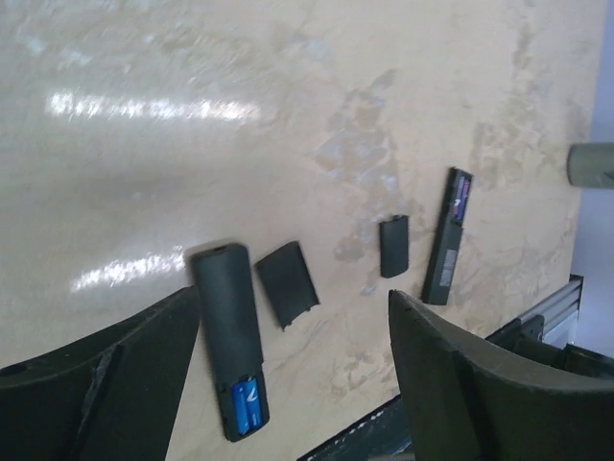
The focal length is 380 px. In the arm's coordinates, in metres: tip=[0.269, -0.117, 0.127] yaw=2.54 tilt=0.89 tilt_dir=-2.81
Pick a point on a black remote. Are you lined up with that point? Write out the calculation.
Black remote: pixel (227, 317)
Spot straight below the gripper: (189, 246)
Gap right in the picture ≈ 0.020 m
Gap up in the picture ≈ -0.048 m
Picture right, in the arm's axes = (cos(yaw), sin(yaw)) = (cos(2.54), sin(2.54)) = (-0.824, 0.566)
Picture up, in the arm's axes = (-sin(yaw), cos(yaw)) = (-0.566, -0.824)
Move = gap right × picture right + gap up × picture up = 0.020 × (-0.824, 0.566) + (-0.048) × (-0.566, -0.824) = (0.011, 0.051) m
Target = tip + move = (0.269, -0.117) + (0.011, 0.051) = (0.280, -0.066) m
Length of the move = √(0.011² + 0.051²) = 0.052 m
Lined up (within 0.02 m)? 0.052 ≥ 0.02, so no
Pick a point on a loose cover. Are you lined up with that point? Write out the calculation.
Loose cover: pixel (289, 283)
Spot straight below the gripper: (189, 246)
Gap right in the picture ≈ 0.075 m
Gap up in the picture ≈ -0.036 m
Picture right, in the arm's axes = (cos(yaw), sin(yaw)) = (cos(2.54), sin(2.54)) = (-0.824, 0.566)
Picture up, in the arm's axes = (-sin(yaw), cos(yaw)) = (-0.566, -0.824)
Move = gap right × picture right + gap up × picture up = 0.075 × (-0.824, 0.566) + (-0.036) × (-0.566, -0.824) = (-0.041, 0.072) m
Target = tip + move = (0.269, -0.117) + (-0.041, 0.072) = (0.228, -0.045) m
Length of the move = √((-0.041)² + 0.072²) = 0.083 m
Lined up (within 0.02 m)? 0.083 ≥ 0.02, so no
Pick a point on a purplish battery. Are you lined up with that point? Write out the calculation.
Purplish battery: pixel (463, 195)
Spot straight below the gripper: (189, 246)
Gap right in the picture ≈ 0.301 m
Gap up in the picture ≈ 0.025 m
Picture right, in the arm's axes = (cos(yaw), sin(yaw)) = (cos(2.54), sin(2.54)) = (-0.824, 0.566)
Picture up, in the arm's axes = (-sin(yaw), cos(yaw)) = (-0.566, -0.824)
Move = gap right × picture right + gap up × picture up = 0.301 × (-0.824, 0.566) + 0.025 × (-0.566, -0.824) = (-0.262, 0.150) m
Target = tip + move = (0.269, -0.117) + (-0.262, 0.150) = (0.007, 0.033) m
Length of the move = √((-0.262)² + 0.150²) = 0.302 m
Lined up (within 0.02 m)? 0.302 ≥ 0.02, so no
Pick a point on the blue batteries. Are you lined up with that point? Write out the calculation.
Blue batteries: pixel (250, 401)
Spot straight below the gripper: (189, 246)
Gap right in the picture ≈ 0.037 m
Gap up in the picture ≈ -0.120 m
Picture right, in the arm's axes = (cos(yaw), sin(yaw)) = (cos(2.54), sin(2.54)) = (-0.824, 0.566)
Picture up, in the arm's axes = (-sin(yaw), cos(yaw)) = (-0.566, -0.824)
Move = gap right × picture right + gap up × picture up = 0.037 × (-0.824, 0.566) + (-0.120) × (-0.566, -0.824) = (0.037, 0.120) m
Target = tip + move = (0.269, -0.117) + (0.037, 0.120) = (0.306, 0.003) m
Length of the move = √(0.037² + 0.120²) = 0.126 m
Lined up (within 0.02 m)? 0.126 ≥ 0.02, so no
